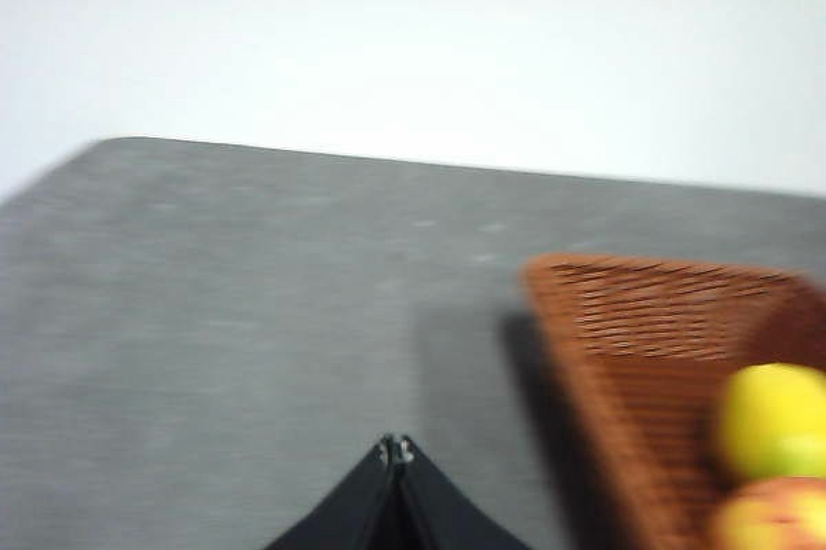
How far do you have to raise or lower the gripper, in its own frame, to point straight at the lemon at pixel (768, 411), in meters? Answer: 0.06 m down.
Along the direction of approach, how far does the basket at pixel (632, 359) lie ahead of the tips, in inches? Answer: About 10 in.
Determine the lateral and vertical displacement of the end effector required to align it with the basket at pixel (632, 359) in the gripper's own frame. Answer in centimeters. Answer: 15 cm to the right and 8 cm down.
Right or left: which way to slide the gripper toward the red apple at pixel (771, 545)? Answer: Right.
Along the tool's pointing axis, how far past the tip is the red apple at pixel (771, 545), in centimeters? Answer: About 5 cm.
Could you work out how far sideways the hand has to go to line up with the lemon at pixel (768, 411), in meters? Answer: 0.16 m to the right.
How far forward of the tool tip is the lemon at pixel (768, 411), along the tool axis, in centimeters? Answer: About 13 cm.
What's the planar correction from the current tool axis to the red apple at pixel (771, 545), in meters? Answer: 0.12 m to the right and 0.06 m down.
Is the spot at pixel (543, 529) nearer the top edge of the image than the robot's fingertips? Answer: No.
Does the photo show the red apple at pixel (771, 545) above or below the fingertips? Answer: Below.
